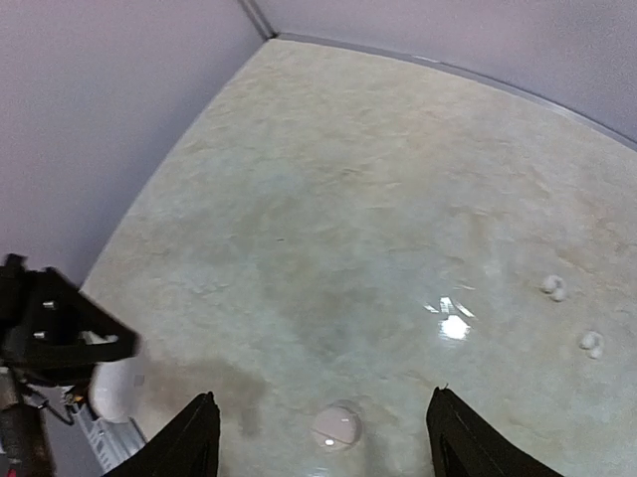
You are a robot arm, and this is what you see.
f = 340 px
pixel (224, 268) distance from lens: 45.0 cm
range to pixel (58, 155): 48.0 cm
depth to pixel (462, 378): 29.4 cm
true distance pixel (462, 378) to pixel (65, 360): 33.0 cm
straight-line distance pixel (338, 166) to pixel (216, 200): 19.9 cm
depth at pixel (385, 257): 37.3 cm
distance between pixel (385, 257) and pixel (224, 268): 21.8 cm
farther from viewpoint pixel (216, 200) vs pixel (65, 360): pixel (216, 200)
